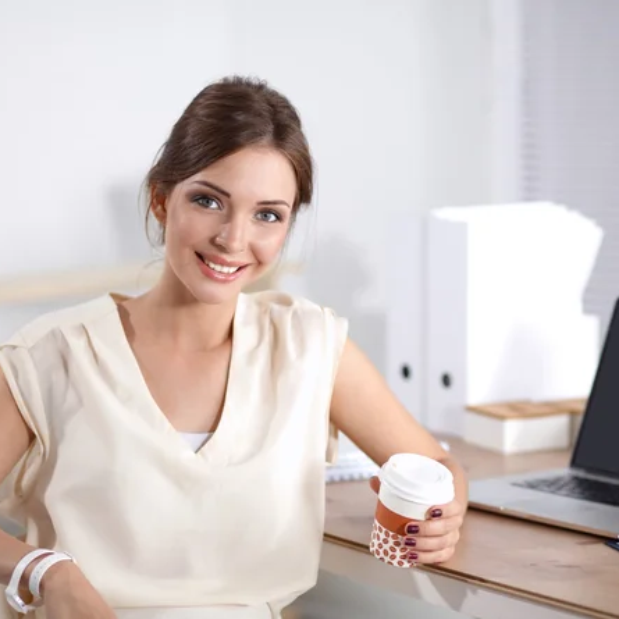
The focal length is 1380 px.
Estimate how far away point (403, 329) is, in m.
2.49
